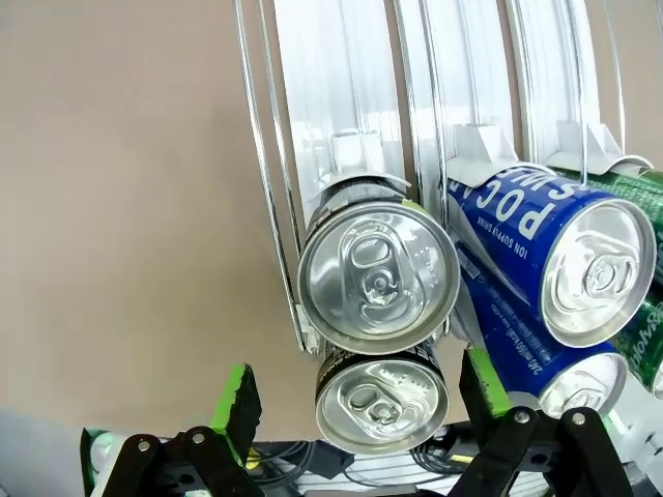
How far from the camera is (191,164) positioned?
0.742 feet

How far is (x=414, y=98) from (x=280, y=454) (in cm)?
47.8

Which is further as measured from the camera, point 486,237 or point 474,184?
point 474,184

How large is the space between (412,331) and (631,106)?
0.853 ft

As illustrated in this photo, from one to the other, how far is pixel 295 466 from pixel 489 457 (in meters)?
0.48

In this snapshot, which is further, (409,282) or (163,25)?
(163,25)

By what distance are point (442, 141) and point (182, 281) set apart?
199 millimetres

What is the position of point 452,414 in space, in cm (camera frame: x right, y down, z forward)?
(10.7, 14.2, 29.7)

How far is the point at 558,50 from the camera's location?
190mm

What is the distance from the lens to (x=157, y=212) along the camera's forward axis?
0.24 m

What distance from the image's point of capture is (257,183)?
0.23 metres

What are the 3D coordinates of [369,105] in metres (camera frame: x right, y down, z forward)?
(0.023, -0.087, 0.207)

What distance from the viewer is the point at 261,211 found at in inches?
9.36

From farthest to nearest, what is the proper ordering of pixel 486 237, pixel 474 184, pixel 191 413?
pixel 191 413, pixel 474 184, pixel 486 237

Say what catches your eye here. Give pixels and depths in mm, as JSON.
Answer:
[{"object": "Pocari can", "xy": [554, 254], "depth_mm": 97}]

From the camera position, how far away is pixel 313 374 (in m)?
0.28

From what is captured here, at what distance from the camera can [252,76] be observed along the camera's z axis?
20.7cm

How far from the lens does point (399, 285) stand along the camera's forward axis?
0.384ft
